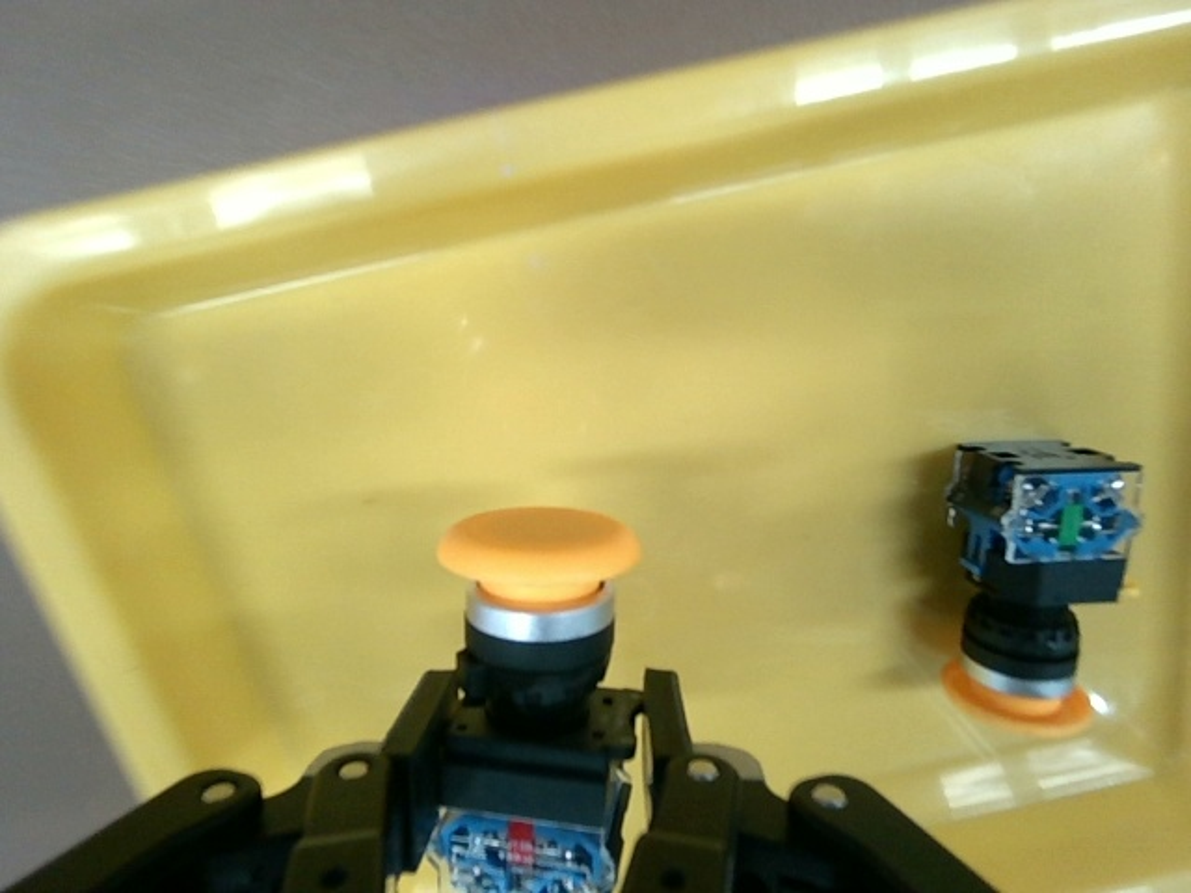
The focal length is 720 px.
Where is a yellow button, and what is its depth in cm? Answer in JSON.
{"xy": [535, 559], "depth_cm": 12.7}
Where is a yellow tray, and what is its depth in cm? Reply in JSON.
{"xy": [713, 306], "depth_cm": 19.0}
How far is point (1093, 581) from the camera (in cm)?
18.7
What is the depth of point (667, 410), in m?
0.197
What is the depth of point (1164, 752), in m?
0.243
